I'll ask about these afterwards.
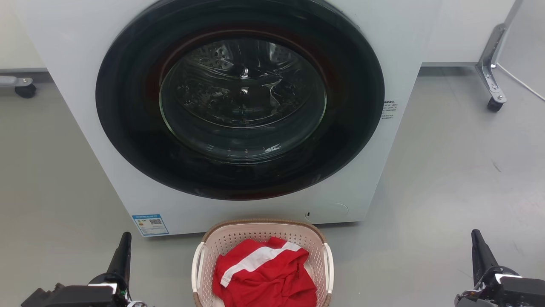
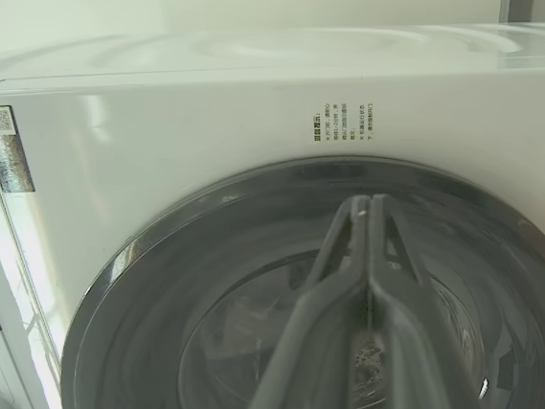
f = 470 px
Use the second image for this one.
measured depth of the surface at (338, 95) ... 36.7 centimeters
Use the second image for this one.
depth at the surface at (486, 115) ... 35.7 centimeters
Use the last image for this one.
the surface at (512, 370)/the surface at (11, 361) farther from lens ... the surface at (11, 361)
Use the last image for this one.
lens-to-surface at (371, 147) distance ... 37.7 centimeters
